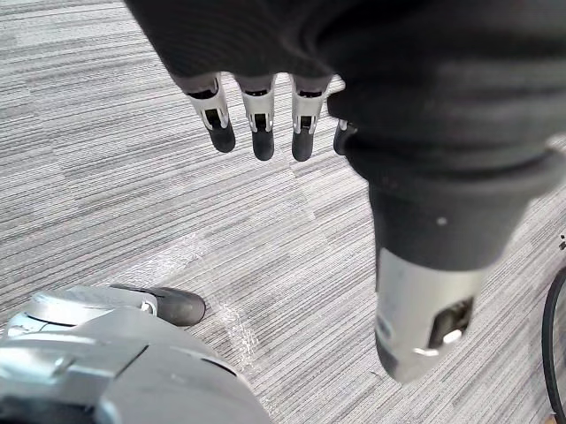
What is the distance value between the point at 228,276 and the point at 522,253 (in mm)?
908

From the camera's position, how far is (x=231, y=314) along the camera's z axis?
53.8cm

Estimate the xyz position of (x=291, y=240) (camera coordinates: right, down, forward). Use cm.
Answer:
(0.2, 4.6, 60.2)

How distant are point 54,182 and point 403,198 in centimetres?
60.9

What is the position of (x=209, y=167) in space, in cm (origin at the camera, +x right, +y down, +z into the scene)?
(-17.1, -11.1, 56.2)

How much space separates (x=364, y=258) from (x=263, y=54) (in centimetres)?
64.0

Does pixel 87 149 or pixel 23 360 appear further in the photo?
pixel 87 149

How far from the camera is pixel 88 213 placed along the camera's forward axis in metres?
0.484

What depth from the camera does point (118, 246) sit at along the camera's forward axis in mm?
491

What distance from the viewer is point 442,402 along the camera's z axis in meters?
0.674

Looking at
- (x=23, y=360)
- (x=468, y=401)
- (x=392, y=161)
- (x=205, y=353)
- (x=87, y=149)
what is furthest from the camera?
(x=468, y=401)

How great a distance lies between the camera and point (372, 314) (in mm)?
647

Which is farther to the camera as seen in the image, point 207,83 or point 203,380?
point 203,380

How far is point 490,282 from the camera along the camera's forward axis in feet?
2.549

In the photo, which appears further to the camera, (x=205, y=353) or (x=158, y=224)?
(x=158, y=224)

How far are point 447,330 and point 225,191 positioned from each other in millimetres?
534

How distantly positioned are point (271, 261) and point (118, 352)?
42.1cm

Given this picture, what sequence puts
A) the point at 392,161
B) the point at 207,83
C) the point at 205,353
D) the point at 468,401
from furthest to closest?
the point at 468,401
the point at 205,353
the point at 207,83
the point at 392,161

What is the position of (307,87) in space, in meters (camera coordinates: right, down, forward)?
(0.008, -0.066, 0.132)

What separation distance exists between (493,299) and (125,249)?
94.8cm

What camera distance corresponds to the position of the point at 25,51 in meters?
0.482

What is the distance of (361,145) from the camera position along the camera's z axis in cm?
6.3

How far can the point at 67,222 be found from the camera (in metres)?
0.472
